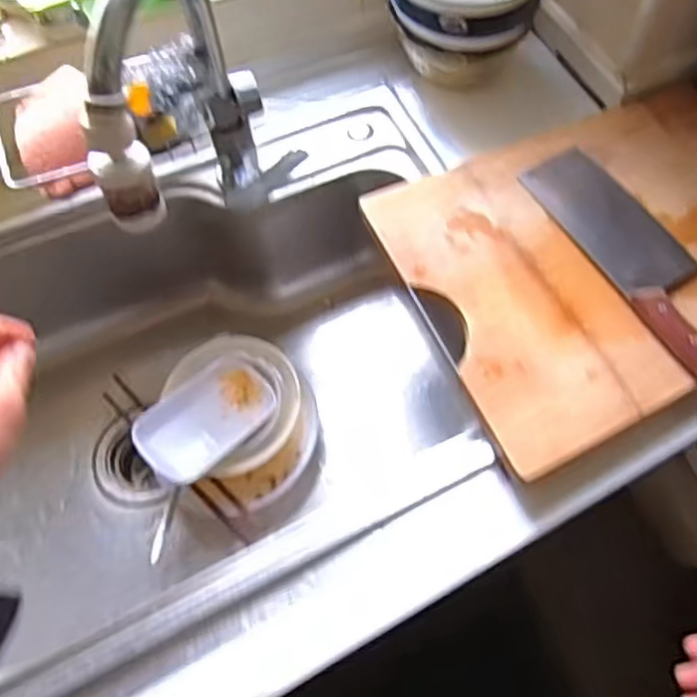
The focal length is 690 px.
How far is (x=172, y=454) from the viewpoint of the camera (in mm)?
754

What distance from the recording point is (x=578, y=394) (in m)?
0.610

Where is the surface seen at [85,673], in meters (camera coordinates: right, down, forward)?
(-0.186, 0.228, 0.573)

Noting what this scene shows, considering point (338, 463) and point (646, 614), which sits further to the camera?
point (646, 614)

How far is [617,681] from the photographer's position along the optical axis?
1245mm

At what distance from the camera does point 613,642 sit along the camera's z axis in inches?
49.81

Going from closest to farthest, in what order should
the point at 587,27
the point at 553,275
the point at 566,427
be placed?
the point at 566,427 → the point at 553,275 → the point at 587,27

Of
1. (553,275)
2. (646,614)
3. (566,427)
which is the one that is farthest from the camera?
(646,614)

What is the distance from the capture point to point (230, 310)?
2.990 ft

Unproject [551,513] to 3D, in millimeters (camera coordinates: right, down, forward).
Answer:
(177, 138, 608)

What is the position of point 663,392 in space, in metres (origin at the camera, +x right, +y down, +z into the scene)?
(0.285, 0.038, 0.612)

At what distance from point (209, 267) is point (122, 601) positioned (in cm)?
36.8

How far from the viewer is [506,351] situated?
0.630m

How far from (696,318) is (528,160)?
0.239 metres

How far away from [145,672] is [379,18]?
27.52 inches

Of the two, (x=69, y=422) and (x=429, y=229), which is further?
(x=69, y=422)

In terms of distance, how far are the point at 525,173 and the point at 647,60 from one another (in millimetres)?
213

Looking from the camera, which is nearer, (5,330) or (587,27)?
(5,330)

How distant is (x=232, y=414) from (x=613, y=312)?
0.411 metres

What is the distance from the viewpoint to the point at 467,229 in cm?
68.6

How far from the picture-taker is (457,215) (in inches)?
27.32

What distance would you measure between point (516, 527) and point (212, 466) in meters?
0.320

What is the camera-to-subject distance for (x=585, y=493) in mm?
622
